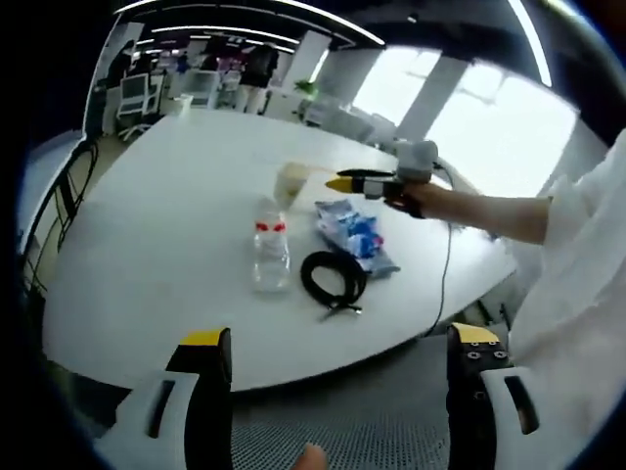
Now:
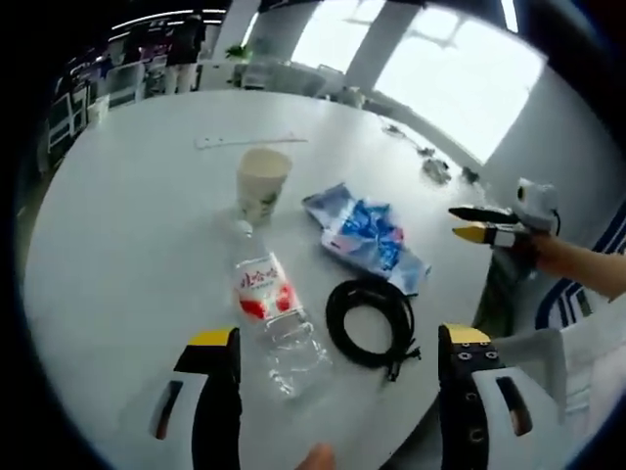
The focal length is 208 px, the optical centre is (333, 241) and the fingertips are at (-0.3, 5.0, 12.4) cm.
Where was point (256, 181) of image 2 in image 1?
[287, 180]
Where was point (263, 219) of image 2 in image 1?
[286, 205]
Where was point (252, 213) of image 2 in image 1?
[280, 199]
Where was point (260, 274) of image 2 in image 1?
[269, 225]
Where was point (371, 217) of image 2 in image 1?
[355, 219]
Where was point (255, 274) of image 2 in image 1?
[265, 224]
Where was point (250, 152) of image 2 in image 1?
[289, 163]
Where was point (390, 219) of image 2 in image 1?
[376, 229]
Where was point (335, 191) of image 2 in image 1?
[342, 204]
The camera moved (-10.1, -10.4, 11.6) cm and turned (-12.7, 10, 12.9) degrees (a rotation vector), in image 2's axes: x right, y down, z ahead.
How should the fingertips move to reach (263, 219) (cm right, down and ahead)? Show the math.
In image 1: (286, 205)
Lens distortion: small
Without the rotation = (286, 205) rotated by (12.7, -10, -12.9) degrees = (228, 169)
Disparity in y = 169 − 219 = -50 px
Pixels from centre = 169 − 241 = -72 px
Depth = (focal length × move down − pixels from centre × move ahead) ÷ disparity = (208 × (-10.4) − (-72) × 11.6) ÷ (-50) = (-2163.2 − (-835.2)) ÷ (-50) = -1328 ÷ (-50) = 26.6 cm
Right of the camera ≈ -9.4 cm
Down from the camera ≈ -2.9 cm
From the fingertips = (right, down, depth) − fingertips = (-9.4, -2.9, 26.6) − (-0.3, 5.0, 12.4) = (-9.1, -7.9, 14.2) cm
If I closed now, would that point be between the fingertips? no
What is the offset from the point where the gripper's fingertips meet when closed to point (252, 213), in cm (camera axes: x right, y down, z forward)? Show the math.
In image 1: (280, 199)
Lens distortion: small
Without the rotation = (280, 199) rotated by (12.7, -10, -12.9) degrees = (219, 163)
Disparity in y = 163 − 213 = -50 px
Pixels from centre = 163 − 241 = -78 px
Depth = (focal length × move down − pixels from centre × move ahead) ÷ disparity = (208 × (-10.4) − (-78) × 11.6) ÷ (-50) = (-2163.2 − (-904.8)) ÷ (-50) = -1258.4 ÷ (-50) = 25.2 cm
Right of the camera ≈ -10.4 cm
Down from the camera ≈ -3.6 cm
From the fingertips = (right, down, depth) − fingertips = (-10.4, -3.6, 25.2) − (-0.3, 5.0, 12.4) = (-10.1, -8.6, 12.8) cm
If I closed now, would that point be between the fingertips? no
